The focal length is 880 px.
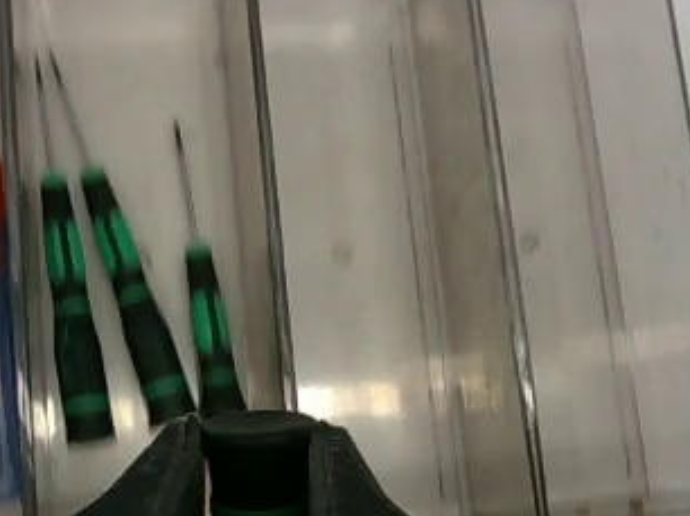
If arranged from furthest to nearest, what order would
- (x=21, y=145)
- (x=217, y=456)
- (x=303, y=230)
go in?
(x=303, y=230) → (x=21, y=145) → (x=217, y=456)

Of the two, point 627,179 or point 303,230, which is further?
point 627,179

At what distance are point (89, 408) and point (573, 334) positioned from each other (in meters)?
0.186

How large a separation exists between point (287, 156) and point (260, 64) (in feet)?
0.136

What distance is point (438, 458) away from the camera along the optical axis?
0.320m

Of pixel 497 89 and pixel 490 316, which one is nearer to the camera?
pixel 490 316

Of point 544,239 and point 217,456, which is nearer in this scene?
point 217,456

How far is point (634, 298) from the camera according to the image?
0.358 meters

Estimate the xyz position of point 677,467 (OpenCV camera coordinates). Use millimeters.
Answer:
(130, 82, 345)

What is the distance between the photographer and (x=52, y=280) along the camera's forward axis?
288 mm

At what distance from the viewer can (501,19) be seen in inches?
14.54

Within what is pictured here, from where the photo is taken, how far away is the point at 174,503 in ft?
0.333

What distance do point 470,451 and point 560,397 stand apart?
44 millimetres

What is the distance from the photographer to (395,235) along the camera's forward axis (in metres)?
0.337

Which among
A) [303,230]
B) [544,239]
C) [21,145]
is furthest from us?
[544,239]

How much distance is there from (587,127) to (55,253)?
0.217m

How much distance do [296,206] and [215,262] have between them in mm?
38

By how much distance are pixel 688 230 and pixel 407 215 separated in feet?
0.398

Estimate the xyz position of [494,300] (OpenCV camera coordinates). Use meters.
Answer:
(0.051, 0.015, 0.305)

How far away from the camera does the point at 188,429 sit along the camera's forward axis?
0.136 meters

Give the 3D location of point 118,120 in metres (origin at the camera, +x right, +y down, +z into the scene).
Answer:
(-0.082, -0.049, 0.319)

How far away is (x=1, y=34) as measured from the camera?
30.7 cm

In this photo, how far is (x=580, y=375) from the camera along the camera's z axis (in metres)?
0.344
